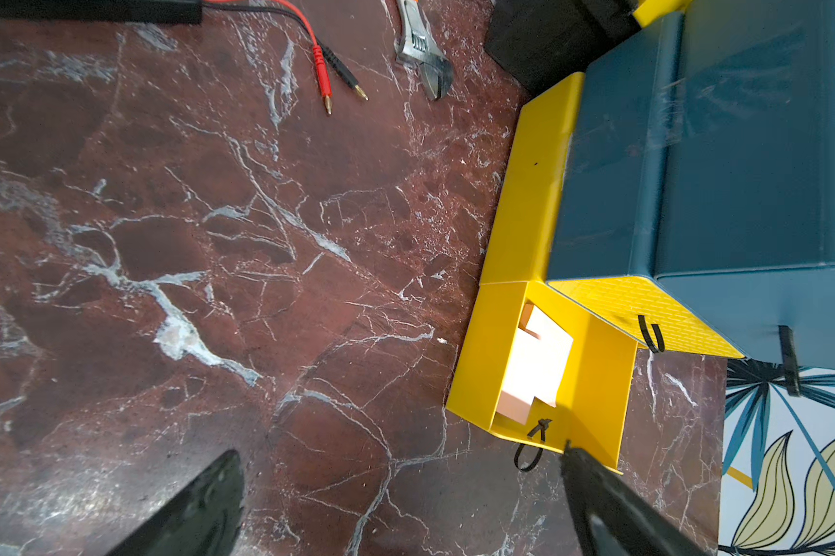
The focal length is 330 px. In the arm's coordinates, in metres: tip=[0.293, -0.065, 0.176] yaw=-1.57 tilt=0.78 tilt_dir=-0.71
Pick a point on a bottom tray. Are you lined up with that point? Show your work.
Bottom tray: pixel (493, 341)
Where the gripper would land if lowered vertically: (279, 373)
Offset right in the picture ≈ 0.163 m
Offset up in the picture ≈ 0.016 m
Picture right, in the arm's axes = (cos(yaw), sin(yaw)) = (cos(-1.57), sin(-1.57)) = (0.001, -1.000)
Picture up, in the arm's axes = (-sin(yaw), cos(yaw)) = (1.000, 0.001)
Move = offset right · picture right + offset up · picture up = 0.163 · (0.001, -1.000) + 0.016 · (1.000, 0.001) = (0.016, -0.163) m
Goal = tip + move = (0.293, -0.065) + (0.016, -0.163) = (0.309, -0.228) m
Distance to move = √(0.016² + (-0.163)²) = 0.164 m
Lined up (within 0.02 m)? 0.164 ≥ 0.02, so no
